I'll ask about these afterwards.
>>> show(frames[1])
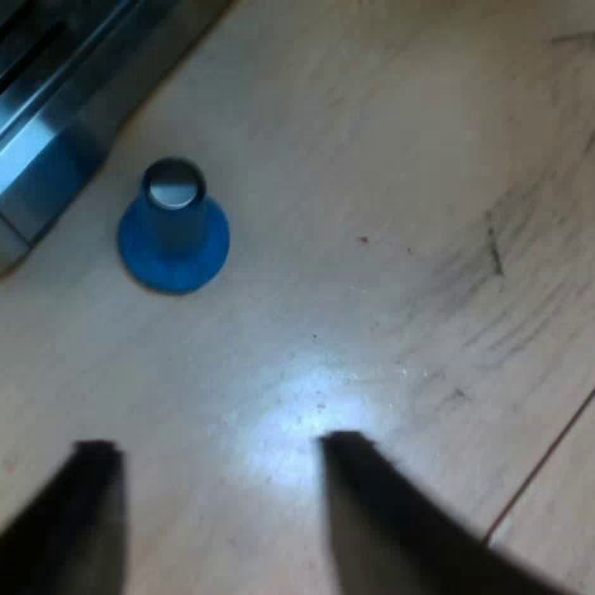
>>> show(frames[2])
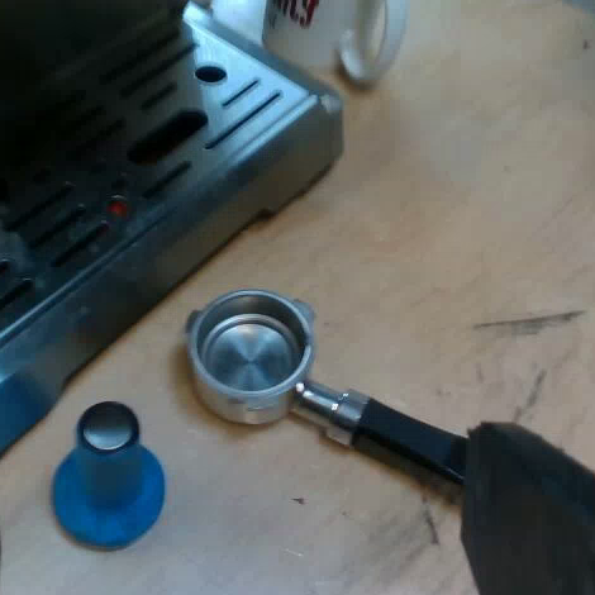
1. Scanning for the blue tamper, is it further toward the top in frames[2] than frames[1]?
no
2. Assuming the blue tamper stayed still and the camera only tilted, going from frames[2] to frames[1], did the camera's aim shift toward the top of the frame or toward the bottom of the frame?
toward the bottom of the frame
